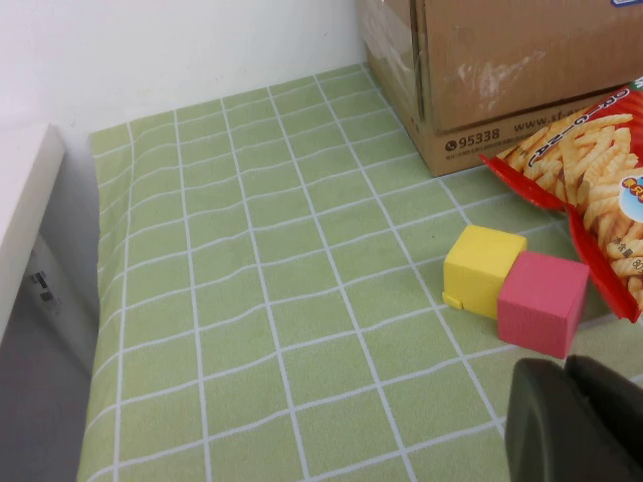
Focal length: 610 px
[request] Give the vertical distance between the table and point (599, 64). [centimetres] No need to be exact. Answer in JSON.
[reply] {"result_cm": 6}
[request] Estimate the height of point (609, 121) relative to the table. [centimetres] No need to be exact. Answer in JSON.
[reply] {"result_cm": 6}
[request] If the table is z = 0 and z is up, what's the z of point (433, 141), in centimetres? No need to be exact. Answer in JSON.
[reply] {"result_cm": 3}
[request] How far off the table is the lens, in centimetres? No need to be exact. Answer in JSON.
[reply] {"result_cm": 27}
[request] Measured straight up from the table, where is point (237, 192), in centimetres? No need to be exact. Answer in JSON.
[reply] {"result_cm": 0}
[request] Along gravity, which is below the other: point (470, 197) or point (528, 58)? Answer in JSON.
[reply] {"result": "point (470, 197)"}
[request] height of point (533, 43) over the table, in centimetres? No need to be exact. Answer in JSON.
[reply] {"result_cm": 9}
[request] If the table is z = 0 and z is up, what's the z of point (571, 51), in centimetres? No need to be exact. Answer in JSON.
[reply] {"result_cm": 8}
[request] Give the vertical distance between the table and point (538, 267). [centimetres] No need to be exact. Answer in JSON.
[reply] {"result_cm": 4}
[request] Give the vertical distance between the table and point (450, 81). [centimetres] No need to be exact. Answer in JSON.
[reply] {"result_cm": 8}
